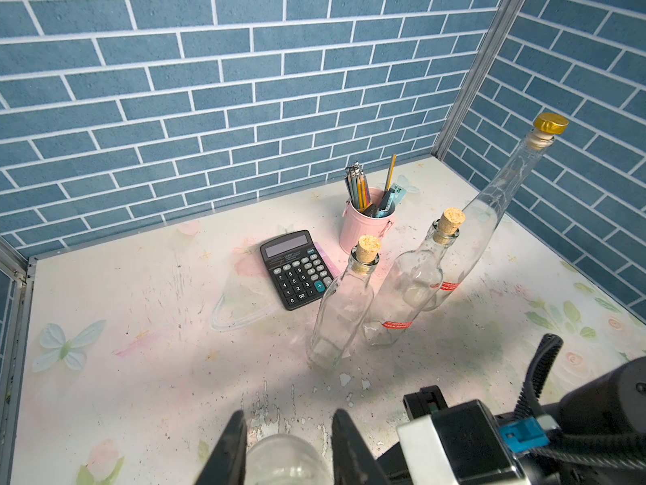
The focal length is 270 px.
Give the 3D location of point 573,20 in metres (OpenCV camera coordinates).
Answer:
(0.503, -0.422, 0.657)

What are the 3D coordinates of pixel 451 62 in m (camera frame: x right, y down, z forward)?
(0.323, -0.429, 0.775)

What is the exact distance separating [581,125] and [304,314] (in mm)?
712

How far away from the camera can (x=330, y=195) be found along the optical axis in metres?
0.759

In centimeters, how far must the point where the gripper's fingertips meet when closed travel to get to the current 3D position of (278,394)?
38.0

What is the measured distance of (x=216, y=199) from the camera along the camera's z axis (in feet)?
2.187

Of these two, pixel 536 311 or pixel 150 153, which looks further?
pixel 536 311

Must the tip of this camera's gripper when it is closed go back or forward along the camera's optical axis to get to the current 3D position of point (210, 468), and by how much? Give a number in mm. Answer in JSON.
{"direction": "back", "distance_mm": 30}

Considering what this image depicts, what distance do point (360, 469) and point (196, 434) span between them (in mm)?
421

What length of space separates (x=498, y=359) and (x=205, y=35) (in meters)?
0.737

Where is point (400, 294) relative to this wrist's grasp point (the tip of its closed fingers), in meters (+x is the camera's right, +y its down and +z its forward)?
(0.117, 0.014, 0.300)

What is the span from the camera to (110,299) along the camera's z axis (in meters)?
0.473

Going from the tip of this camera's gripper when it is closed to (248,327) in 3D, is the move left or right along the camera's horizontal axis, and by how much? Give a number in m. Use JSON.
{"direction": "left", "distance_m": 0.128}

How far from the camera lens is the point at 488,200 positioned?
1.333 feet

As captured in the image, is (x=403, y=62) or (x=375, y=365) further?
(x=403, y=62)

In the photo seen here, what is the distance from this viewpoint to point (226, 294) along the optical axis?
20.45 inches

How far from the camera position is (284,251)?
1.865 feet

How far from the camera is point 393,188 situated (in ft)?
1.861

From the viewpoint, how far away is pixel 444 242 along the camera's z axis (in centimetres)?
33.5

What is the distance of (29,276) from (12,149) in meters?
0.242

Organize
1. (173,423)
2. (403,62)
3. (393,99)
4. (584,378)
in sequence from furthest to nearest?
(393,99), (403,62), (584,378), (173,423)

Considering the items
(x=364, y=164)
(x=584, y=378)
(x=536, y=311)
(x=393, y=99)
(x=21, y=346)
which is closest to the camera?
(x=21, y=346)

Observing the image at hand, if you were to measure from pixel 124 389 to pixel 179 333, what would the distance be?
111 mm

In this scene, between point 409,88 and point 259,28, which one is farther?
point 409,88

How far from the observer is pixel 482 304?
60.2 cm

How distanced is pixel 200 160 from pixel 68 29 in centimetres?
26.5

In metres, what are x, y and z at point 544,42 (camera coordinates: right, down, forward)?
(0.483, -0.414, 0.702)
